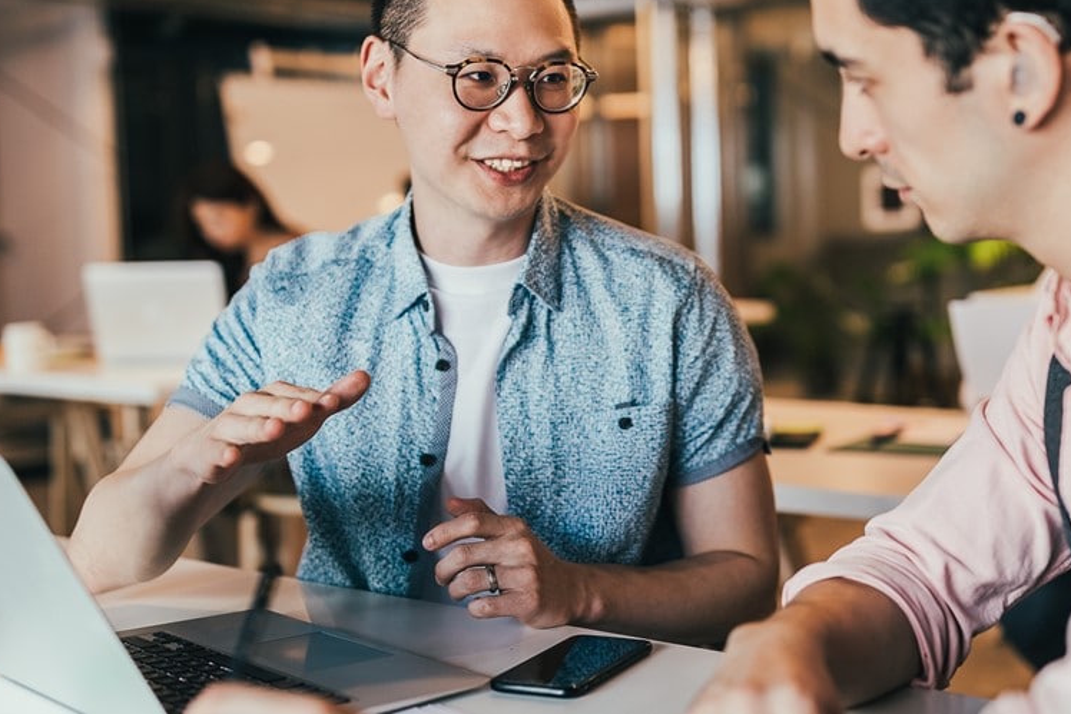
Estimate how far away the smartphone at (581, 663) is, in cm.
127.7
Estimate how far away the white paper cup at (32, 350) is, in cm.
507.4
